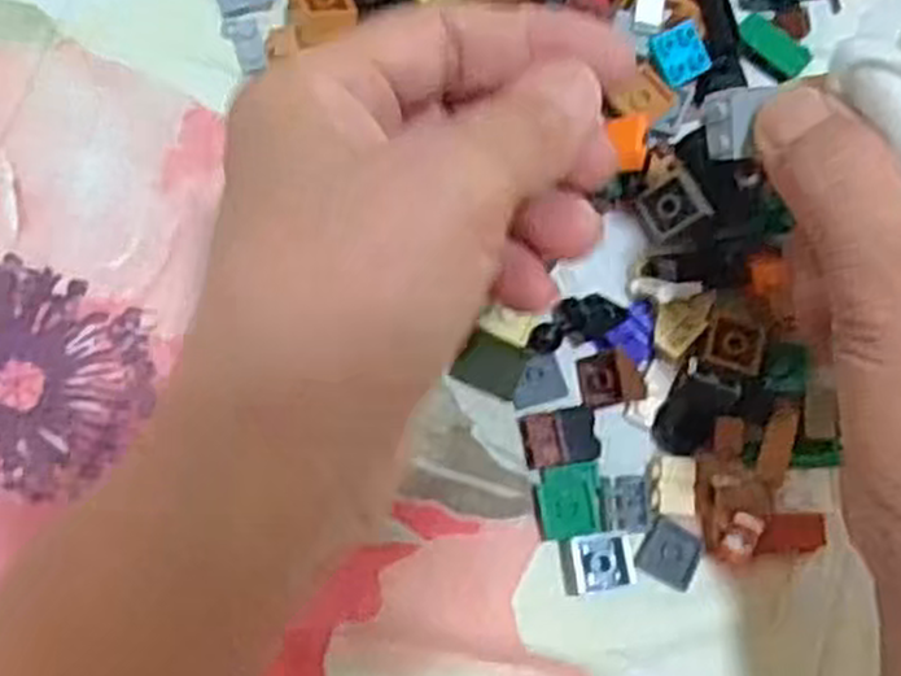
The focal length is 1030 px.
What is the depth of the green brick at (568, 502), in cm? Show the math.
Opposite edges: (567, 465), (567, 540)
Physical size ≈ 2.1 cm
Size in pixels = 540 - 465 = 75 px
Distance = focal length * physical size / size in pixels = 1030 * 2.1 / 75 = 28.8 cm
